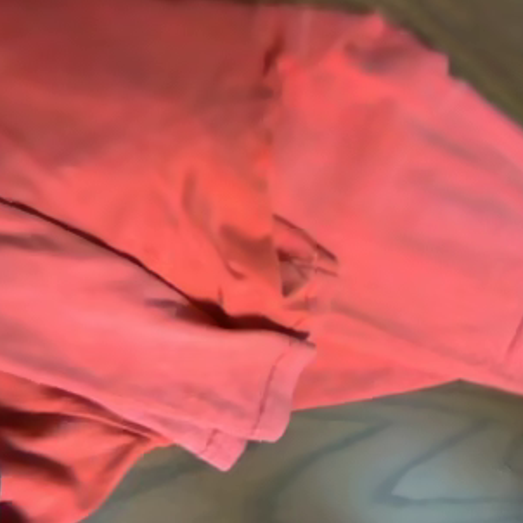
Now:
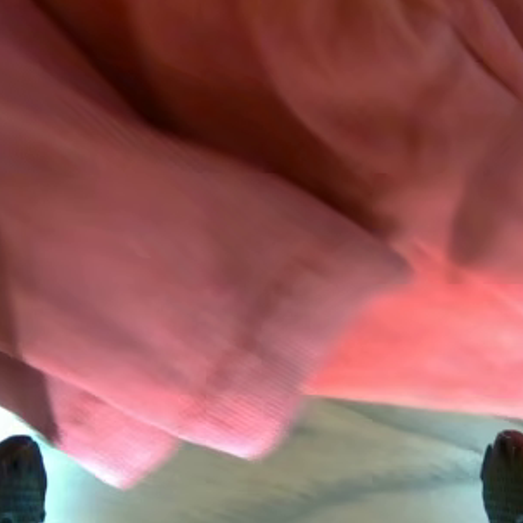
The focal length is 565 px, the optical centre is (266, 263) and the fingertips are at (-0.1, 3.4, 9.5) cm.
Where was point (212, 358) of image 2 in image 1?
[257, 402]
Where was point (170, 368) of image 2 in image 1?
[244, 410]
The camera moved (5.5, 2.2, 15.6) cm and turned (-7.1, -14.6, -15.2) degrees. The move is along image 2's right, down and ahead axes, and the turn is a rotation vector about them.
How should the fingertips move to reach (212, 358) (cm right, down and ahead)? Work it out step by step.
Same point in image 1: (257, 402)
Lens distortion: small
With the camera's turn undone = (257, 402) rotated by (7.1, 14.6, 15.2) degrees = (373, 344)
Disparity in x = 373 - 212 = 161 px
Pixels from centre = 373 - 266 = 107 px
Depth = (focal length * move right - pixels from centre * move ahead) / disparity = (565 * 5.5 - 107 * 15.6) / 161 = (3107.5 - 1669.2) / 161 = 1438.3 / 161 = 8.9 cm
Right of the camera = (x - centre x) * depth / focal length = (212 - 266) * 8.9 / 565 = -0.9 cm
Down from the camera = (y - centre y) * depth / focal length = (358 - 263) * 8.9 / 565 = 1.5 cm
Offset = (right, down, depth) - fingertips = (-0.9, 1.5, 8.9) - (-0.1, 3.4, 9.5) = (-0.8, -1.9, -0.6) cm
If I closed now, would that point be between the fingertips? no
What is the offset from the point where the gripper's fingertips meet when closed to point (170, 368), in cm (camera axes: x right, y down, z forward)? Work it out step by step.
Same point in image 1: (244, 410)
Lens distortion: small
With the camera's turn undone = (244, 410) rotated by (7.1, 14.6, 15.2) degrees = (358, 348)
Disparity in x = 358 - 170 = 188 px
Pixels from centre = 358 - 266 = 92 px
Depth = (focal length * move right - pixels from centre * move ahead) / disparity = (565 * 5.5 - 92 * 15.6) / 188 = (3107.5 - 1435.2) / 188 = 1672.3 / 188 = 8.9 cm
Right of the camera = (x - centre x) * depth / focal length = (170 - 266) * 8.9 / 565 = -1.5 cm
Down from the camera = (y - centre y) * depth / focal length = (368 - 263) * 8.9 / 565 = 1.7 cm
Offset = (right, down, depth) - fingertips = (-1.5, 1.7, 8.9) - (-0.1, 3.4, 9.5) = (-1.4, -1.7, -0.6) cm
If I closed now, would that point be between the fingertips? no
